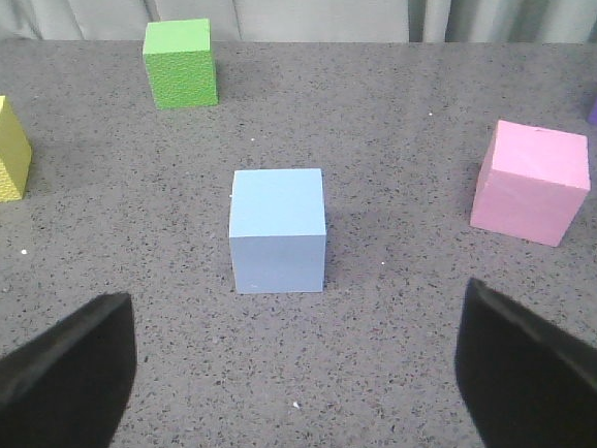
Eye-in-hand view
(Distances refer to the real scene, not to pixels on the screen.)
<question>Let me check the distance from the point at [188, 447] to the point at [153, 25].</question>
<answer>about 38.8 cm</answer>
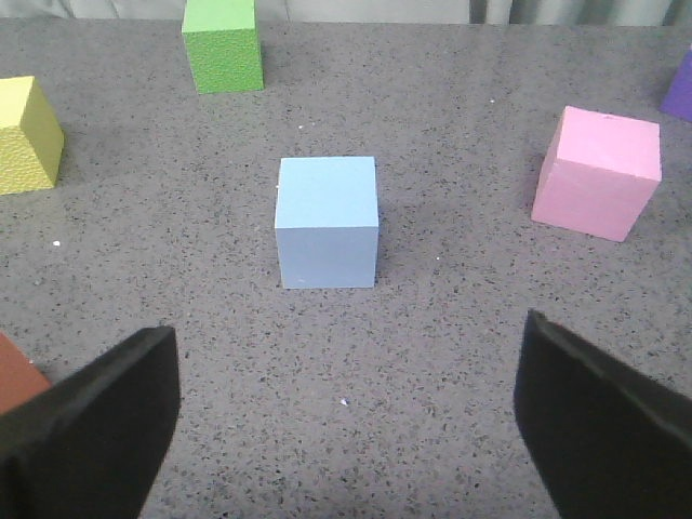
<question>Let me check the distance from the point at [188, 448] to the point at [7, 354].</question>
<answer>about 10.1 cm</answer>
